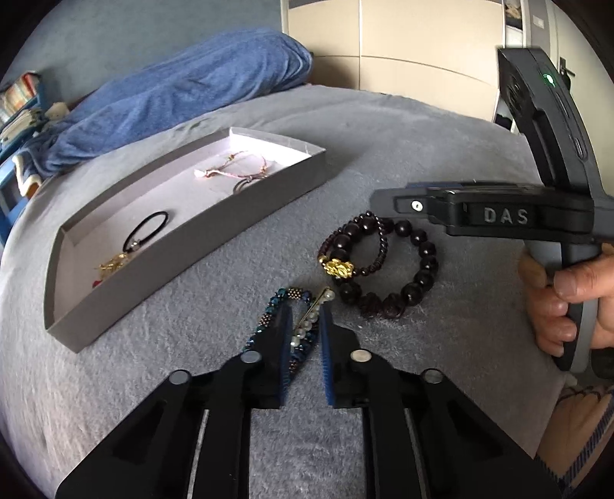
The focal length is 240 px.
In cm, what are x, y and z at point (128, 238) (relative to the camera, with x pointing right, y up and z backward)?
(-18.4, 1.6, -19.2)

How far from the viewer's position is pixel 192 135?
0.44 metres

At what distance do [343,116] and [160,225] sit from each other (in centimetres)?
43.9

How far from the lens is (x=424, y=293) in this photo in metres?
0.14

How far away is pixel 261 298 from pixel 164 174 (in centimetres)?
24.6

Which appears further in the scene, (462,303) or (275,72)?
(275,72)

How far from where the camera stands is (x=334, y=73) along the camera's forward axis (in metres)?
1.33

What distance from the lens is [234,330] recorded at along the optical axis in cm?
12.9

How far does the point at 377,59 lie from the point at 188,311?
1.60 meters

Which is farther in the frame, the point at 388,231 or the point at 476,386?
the point at 388,231

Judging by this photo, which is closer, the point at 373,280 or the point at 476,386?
the point at 476,386

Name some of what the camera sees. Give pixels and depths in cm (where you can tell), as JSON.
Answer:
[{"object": "pearl pin", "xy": [307, 326], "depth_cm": 12.5}, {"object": "blue bracelet", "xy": [276, 307]}, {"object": "tray", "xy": [184, 234], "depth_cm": 14.5}]

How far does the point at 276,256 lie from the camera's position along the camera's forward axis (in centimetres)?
16.8

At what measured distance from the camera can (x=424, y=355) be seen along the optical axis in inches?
4.29

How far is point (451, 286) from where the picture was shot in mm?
138

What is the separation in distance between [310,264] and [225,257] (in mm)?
64

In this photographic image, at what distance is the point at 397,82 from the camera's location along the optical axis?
1.05 m

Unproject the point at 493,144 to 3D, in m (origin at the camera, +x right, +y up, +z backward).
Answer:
(0.411, 0.242, -0.357)
